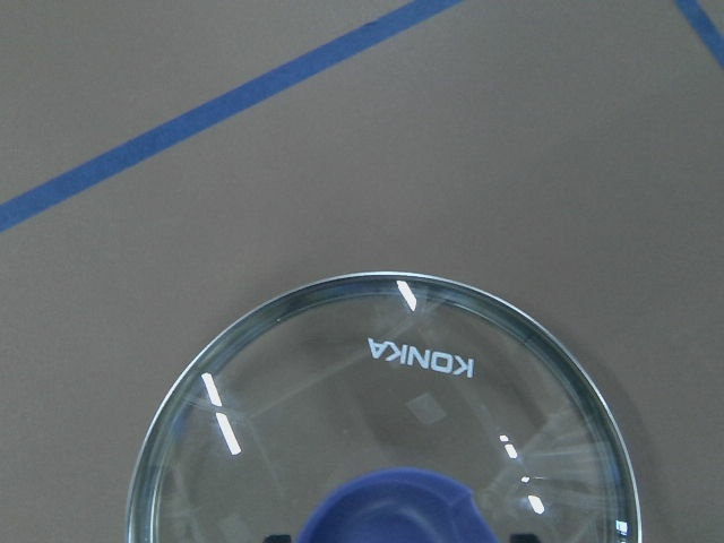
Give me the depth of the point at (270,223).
21.2 centimeters.

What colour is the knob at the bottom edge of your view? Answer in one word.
Blue

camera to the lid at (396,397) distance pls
20.3 centimeters.

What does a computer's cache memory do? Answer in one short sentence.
It keeps frequently used data close to the processor so it can be reached quickly.

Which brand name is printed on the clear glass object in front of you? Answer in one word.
Konka

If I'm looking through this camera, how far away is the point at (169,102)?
21.6 centimeters.

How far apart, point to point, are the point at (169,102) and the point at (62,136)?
4.4 centimeters.

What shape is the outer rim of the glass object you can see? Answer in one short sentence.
The rim is round, though part of it is cut off by the bottom of the view.

